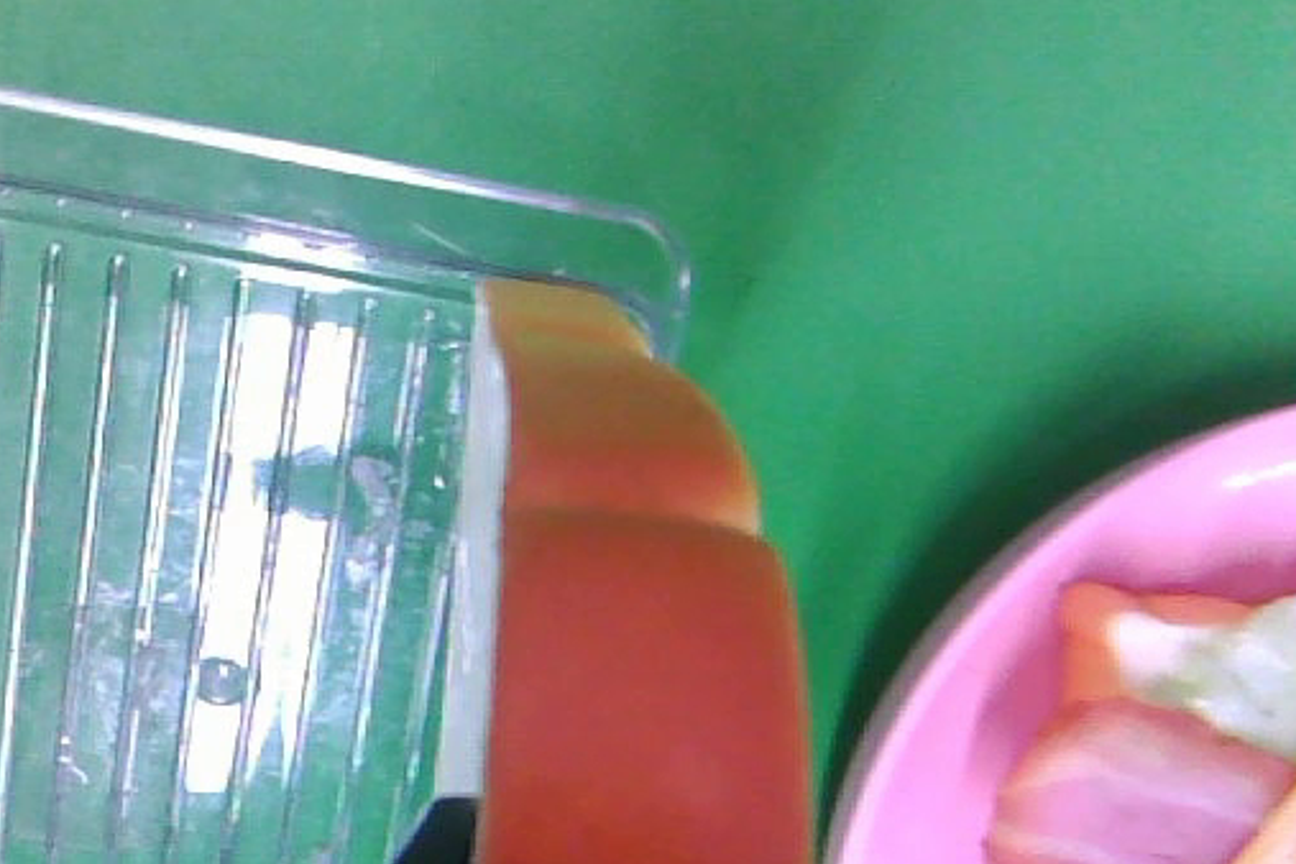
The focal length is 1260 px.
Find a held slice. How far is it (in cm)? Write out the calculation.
Position in the image: (640, 837)
Opposite edges: (490, 751), (807, 765)
Size in pixels = sqrt((807 - 490)**2 + (765 - 751)**2) = 317 px
Actual size ~ 1.9 cm
Distance = focal length * actual size / size in pixels = 1260 * 1.9 / 317 = 7.6 cm
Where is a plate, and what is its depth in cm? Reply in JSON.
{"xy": [895, 811], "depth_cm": 24.5}
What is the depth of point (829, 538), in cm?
25.4
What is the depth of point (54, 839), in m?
0.25
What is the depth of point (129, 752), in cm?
24.9
